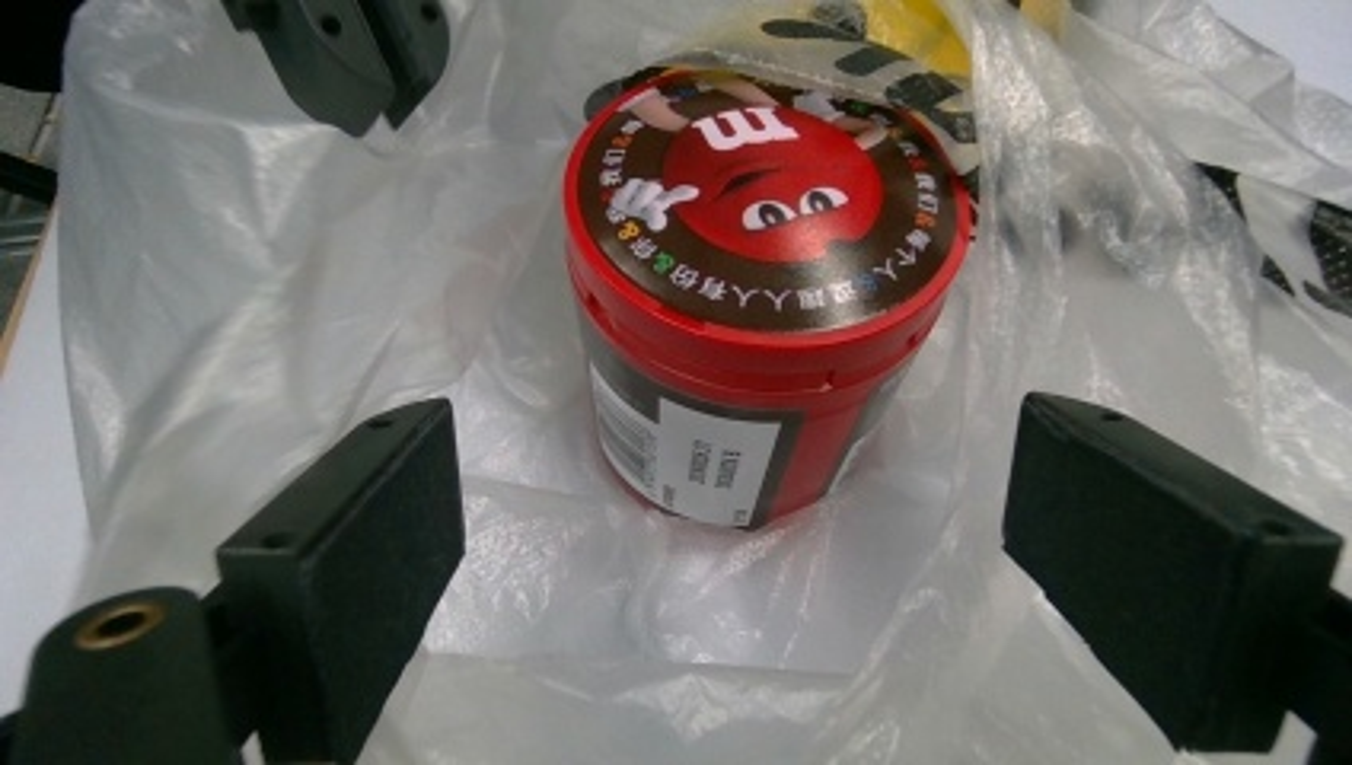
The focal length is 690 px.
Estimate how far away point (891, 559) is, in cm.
15.3
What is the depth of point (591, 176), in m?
0.110
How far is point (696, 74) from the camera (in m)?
0.125
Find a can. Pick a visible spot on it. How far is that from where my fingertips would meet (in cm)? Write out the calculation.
Where the fingertips would meet: pixel (729, 435), depth ≈ 11.2 cm
Can: pixel (766, 208), depth ≈ 10.5 cm
Ahead = object depth − fingertip depth = 10.5 − 11.2 = -0.7 cm
Right of the fingertips ≈ 0.5 cm
Down from the fingertips ≈ -3.5 cm
Distance = √(ahead² + right² + down²) = √((-0.7)² + 0.5² + (-3.5)²) = 3.6 cm
